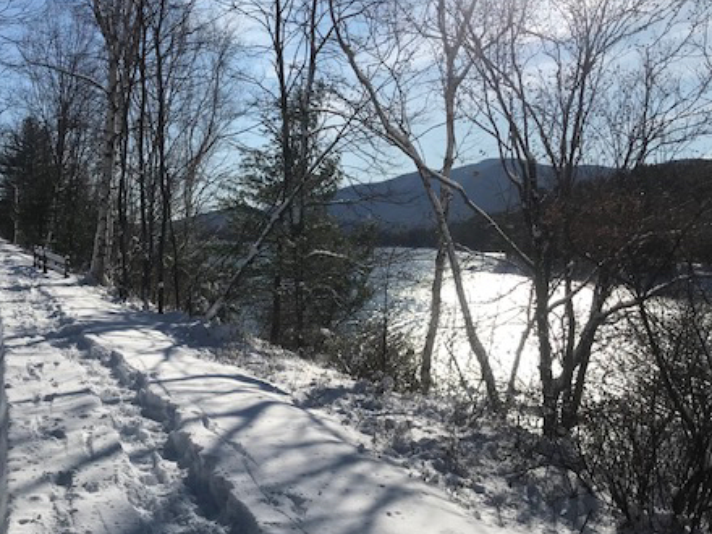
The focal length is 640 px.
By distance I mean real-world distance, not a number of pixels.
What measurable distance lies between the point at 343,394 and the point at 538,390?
13.5 ft

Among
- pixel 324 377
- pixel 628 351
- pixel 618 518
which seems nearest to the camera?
pixel 618 518

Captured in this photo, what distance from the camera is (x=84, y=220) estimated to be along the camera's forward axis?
34741mm

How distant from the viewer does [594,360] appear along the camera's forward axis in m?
8.82

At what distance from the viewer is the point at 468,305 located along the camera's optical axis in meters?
11.1

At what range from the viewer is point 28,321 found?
10.2 meters

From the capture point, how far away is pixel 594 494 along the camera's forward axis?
17.0 ft

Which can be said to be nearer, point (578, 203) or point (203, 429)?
point (203, 429)

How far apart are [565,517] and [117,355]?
5.32 m

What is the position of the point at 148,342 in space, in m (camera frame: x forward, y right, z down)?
(8.93, -2.97, 1.07)

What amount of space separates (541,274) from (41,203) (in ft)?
133

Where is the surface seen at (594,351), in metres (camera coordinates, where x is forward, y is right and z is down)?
(9.50, 3.43, 1.24)

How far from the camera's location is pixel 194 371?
7337 mm

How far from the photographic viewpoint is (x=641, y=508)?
188 inches

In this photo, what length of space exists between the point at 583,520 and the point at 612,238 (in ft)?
14.6

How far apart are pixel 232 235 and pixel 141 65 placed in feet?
32.0

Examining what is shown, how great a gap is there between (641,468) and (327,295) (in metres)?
14.8

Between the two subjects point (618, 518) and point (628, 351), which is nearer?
point (618, 518)

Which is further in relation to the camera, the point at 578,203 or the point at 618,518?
the point at 578,203

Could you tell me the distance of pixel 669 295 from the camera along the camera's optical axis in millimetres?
6765

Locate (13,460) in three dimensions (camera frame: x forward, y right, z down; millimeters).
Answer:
(4169, -2329, 1316)

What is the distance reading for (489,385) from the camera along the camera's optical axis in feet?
31.3

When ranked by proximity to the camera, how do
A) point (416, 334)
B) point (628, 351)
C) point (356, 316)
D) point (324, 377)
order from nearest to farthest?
point (628, 351) < point (324, 377) < point (416, 334) < point (356, 316)
